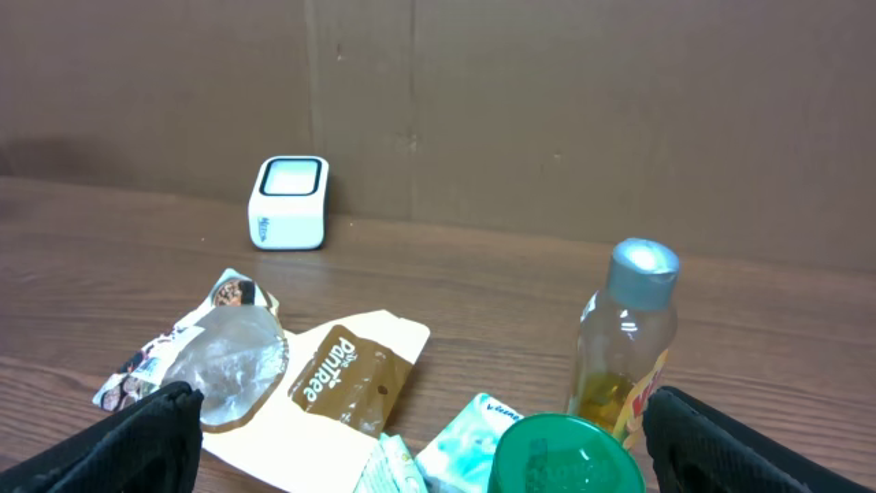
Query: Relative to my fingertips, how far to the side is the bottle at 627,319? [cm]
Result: 9.6 centimeters right to line up with the bottle at 627,319.
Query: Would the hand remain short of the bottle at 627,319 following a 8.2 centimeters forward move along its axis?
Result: Yes
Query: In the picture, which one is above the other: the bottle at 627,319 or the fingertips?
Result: In the picture, the bottle at 627,319 is above the fingertips.
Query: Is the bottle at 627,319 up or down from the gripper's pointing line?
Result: In the tool frame, the vertical direction toward the bottle at 627,319 is down.
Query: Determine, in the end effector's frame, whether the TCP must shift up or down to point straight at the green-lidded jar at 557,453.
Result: To aim directly at the green-lidded jar at 557,453, the end effector must shift, in its own frame, down.
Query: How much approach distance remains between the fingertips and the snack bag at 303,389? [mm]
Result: 144 millimeters in the pointing direction.
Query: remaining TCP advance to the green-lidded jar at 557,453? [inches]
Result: About 2.9 inches, forward only.
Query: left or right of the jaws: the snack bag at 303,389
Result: Left, no doubt.
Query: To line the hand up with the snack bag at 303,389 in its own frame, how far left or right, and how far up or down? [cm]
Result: The alignment correction needed for the snack bag at 303,389 in the gripper's frame is 8.4 centimeters left and 12.8 centimeters down.
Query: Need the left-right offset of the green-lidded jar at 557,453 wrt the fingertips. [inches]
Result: Something like 2.2 inches right.
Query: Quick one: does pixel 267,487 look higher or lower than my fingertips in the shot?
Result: In the shot, pixel 267,487 appears lower than the fingertips.
